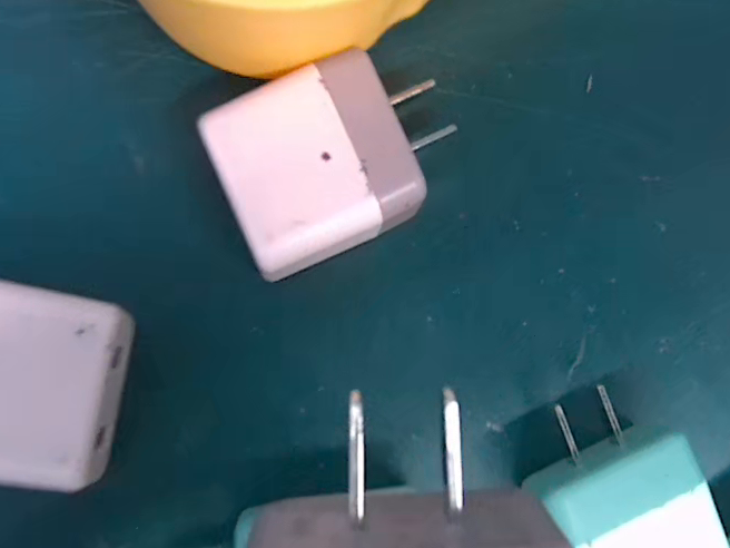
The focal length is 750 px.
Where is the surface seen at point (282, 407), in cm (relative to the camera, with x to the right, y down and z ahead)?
(-2.1, 3.2, 19.7)

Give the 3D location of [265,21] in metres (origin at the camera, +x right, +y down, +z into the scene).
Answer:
(-0.020, -0.049, 0.154)

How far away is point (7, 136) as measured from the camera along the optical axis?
0.198 metres

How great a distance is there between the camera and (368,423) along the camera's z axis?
0.198 metres

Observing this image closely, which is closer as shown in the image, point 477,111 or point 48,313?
point 48,313

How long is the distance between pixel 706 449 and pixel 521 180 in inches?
3.43

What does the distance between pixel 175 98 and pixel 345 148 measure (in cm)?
5.4

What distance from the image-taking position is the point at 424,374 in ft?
0.659

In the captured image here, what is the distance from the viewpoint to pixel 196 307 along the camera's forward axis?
7.78 inches

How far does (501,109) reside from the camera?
210mm

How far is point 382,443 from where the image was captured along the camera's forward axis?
0.650 ft

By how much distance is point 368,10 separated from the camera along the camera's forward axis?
0.164m

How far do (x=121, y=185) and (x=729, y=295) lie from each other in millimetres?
171

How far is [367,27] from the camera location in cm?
17.8

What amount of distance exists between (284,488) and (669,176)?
135 millimetres

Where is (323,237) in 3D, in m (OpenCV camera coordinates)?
(-0.009, -0.008, 0.178)

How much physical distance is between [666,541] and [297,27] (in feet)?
0.461

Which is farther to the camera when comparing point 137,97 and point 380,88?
point 137,97

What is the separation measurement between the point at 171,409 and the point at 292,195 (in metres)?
0.061

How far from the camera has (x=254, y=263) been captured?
200mm
